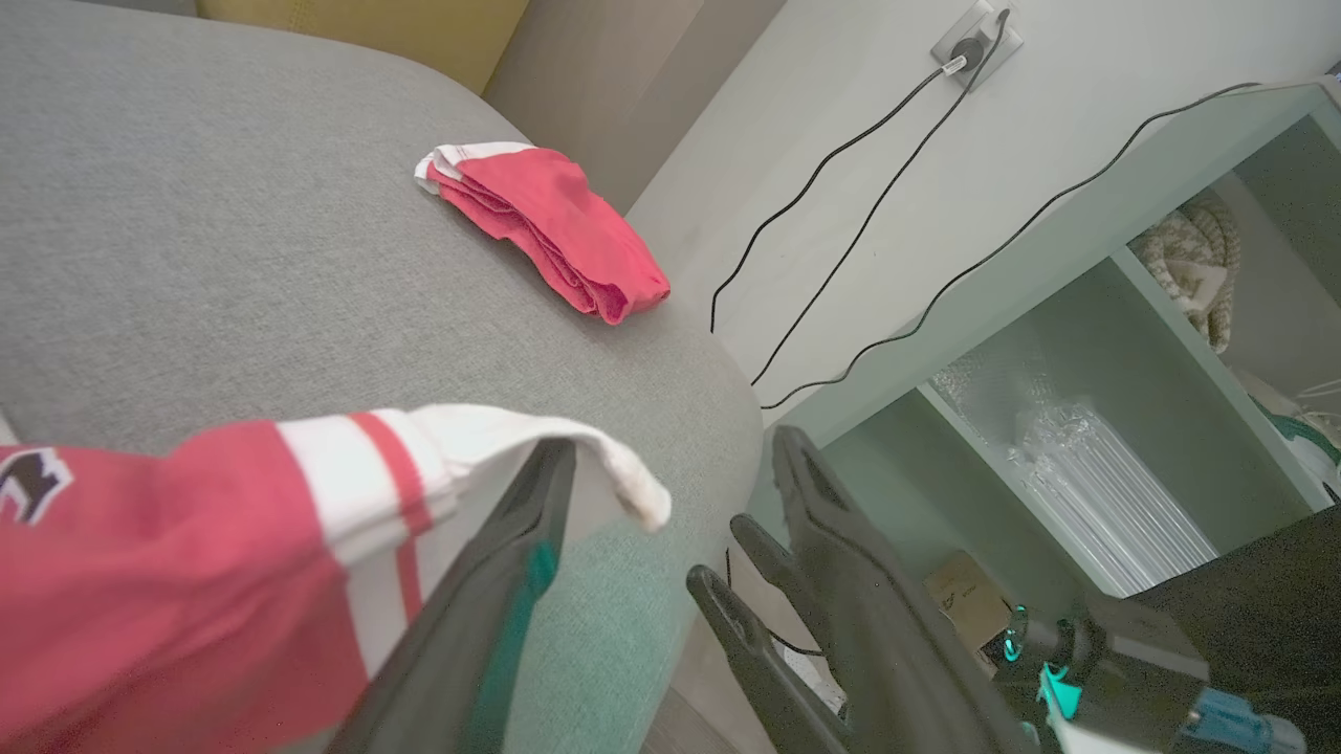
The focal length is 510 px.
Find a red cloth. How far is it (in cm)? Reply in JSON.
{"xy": [524, 197], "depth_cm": 32.9}
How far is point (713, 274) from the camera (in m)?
0.98
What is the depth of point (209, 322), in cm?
19.0
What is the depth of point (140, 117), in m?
0.22
